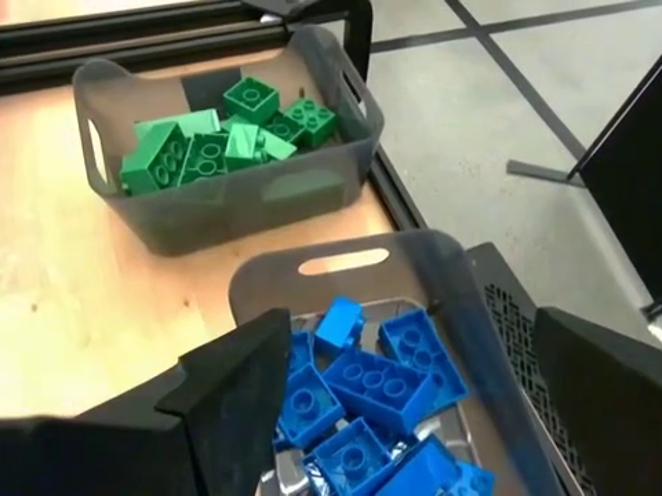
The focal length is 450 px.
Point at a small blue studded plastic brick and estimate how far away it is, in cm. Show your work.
Position in the image: (339, 328)
Edges: (325, 352), (355, 303)
Size in pixels = √((355 - 325)² + (352 - 303)²) = 57 px
Real size ≈ 3.7 cm
Distance from the camera = focal length × real size / size in pixels = 450 × 3.7 / 57 = 29.2 cm
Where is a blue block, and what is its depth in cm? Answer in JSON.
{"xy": [386, 391], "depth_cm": 25.6}
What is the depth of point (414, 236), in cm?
27.5
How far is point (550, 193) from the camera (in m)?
1.54
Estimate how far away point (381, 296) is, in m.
0.33
